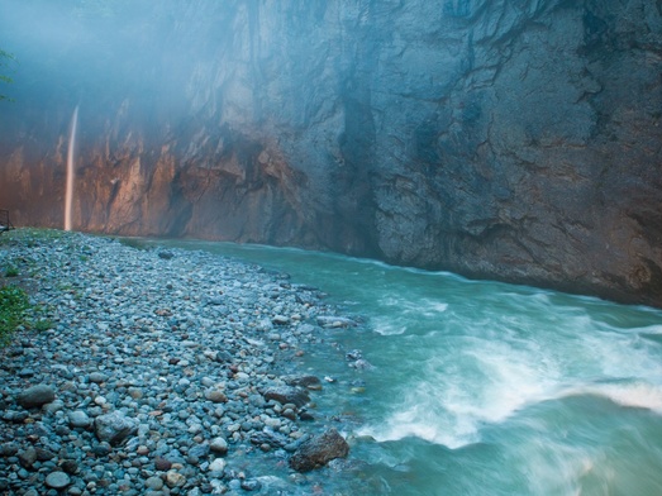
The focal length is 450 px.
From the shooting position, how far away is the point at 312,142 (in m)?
19.7

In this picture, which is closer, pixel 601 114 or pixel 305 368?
pixel 305 368

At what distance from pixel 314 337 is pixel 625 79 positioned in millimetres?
10012

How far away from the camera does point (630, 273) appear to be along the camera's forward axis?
37.7 ft

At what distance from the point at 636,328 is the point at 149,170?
2578cm

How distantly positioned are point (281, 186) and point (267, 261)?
5.26 m

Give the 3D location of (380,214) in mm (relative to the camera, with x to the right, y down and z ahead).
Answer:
(2026, -1361, 18168)

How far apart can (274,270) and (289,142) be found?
273 inches

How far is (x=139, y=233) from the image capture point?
1085 inches

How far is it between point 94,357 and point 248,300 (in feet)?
16.0

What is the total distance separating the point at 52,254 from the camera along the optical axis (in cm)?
1380

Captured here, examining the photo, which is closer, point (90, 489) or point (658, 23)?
point (90, 489)

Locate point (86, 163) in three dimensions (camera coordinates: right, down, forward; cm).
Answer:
(-1505, -522, 2904)

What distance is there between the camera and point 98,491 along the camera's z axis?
4.36m

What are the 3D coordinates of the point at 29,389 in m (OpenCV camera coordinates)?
(-3.51, 1.65, 5.54)

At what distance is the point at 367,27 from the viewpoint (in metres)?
17.3

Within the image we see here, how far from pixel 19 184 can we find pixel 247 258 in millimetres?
19295

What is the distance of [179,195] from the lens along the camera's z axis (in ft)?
89.0

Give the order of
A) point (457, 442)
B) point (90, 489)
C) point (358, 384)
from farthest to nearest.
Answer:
1. point (358, 384)
2. point (457, 442)
3. point (90, 489)

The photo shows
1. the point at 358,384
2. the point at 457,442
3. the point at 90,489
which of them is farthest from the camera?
the point at 358,384

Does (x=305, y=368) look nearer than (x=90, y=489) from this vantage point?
No

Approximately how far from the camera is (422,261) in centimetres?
1700

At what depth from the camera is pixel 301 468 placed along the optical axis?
511cm
